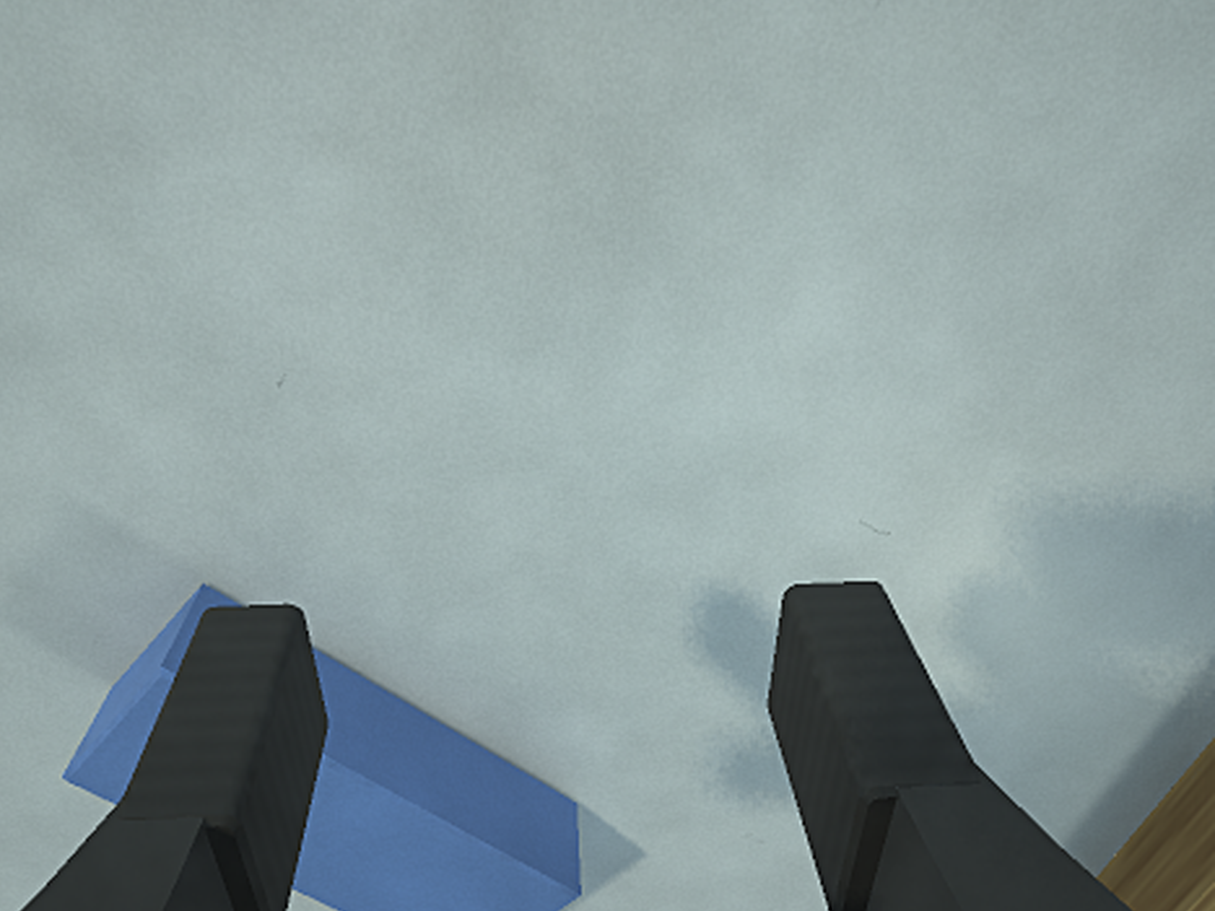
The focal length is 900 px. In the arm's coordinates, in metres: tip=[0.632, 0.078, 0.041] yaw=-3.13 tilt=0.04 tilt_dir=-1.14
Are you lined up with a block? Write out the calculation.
Block: pixel (380, 805)
Spot straight below the gripper: (541, 323)
Gap right in the image ~ -0.034 m
Gap up in the image ~ -0.087 m
Image right, in the arm's axes = (cos(yaw), sin(yaw)) = (cos(-3.13), sin(-3.13)) = (-1.000, -0.012)
Image up, in the arm's axes = (-sin(yaw), cos(yaw)) = (0.012, -1.000)
Move = gap right * image right + gap up * image up = -0.034 * (-1.000, -0.012) + (-0.087) * (0.012, -1.000) = (0.033, 0.087) m
Target = tip + move = (0.632, 0.078) + (0.033, 0.087) = (0.665, 0.165) m
Length of the move = sqrt(0.033**2 + 0.087**2) = 0.093 m
Lined up (within 0.02 m)? 0.093 >= 0.02, so no
